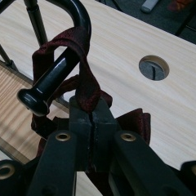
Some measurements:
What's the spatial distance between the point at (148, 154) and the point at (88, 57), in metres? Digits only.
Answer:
0.258
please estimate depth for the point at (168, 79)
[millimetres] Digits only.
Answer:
303
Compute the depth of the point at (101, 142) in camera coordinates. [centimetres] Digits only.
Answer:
8.0
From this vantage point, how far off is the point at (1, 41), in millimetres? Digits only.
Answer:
298
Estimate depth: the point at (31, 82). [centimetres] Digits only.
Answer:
25.1
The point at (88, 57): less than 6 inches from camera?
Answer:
no
